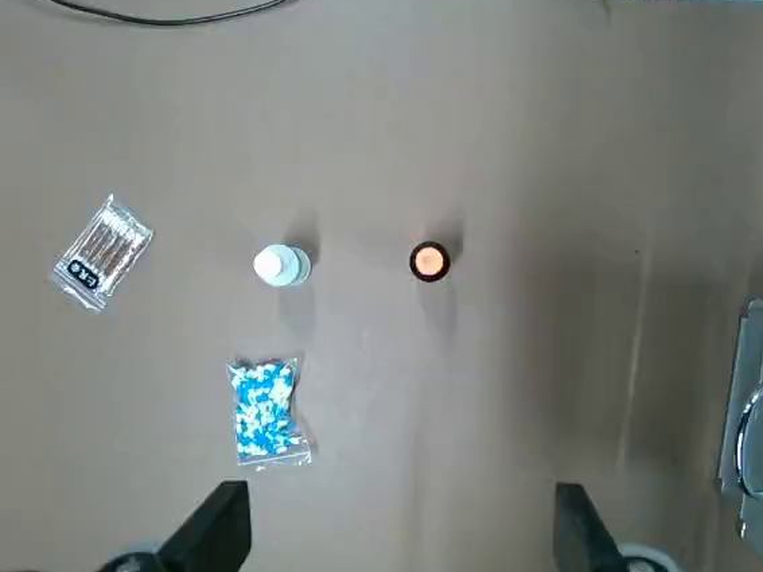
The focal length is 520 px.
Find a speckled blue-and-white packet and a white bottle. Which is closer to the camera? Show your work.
Speckled blue-and-white packet: pixel (271, 436), depth: about 65.4 cm
White bottle: pixel (279, 264), depth: about 55.1 cm
Comparison: 55.1 < 65.4
Closer: white bottle
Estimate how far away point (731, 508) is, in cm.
66.6
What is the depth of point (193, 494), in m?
0.670
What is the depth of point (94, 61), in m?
0.625
